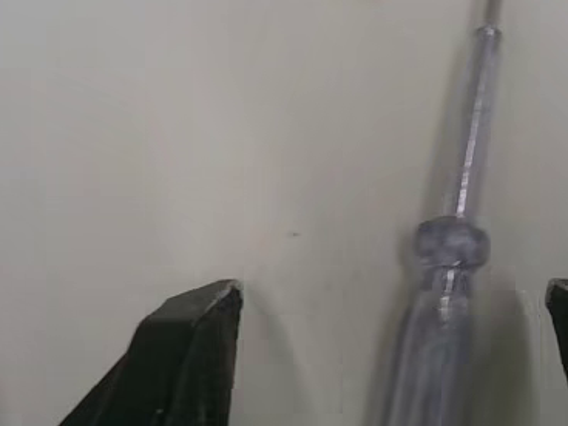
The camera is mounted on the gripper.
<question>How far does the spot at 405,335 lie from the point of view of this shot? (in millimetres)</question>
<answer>103 mm</answer>
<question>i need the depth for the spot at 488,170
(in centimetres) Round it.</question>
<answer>11 cm</answer>
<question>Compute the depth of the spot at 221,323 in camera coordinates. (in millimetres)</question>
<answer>94 mm</answer>
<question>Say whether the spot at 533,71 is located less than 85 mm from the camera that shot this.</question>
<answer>no</answer>
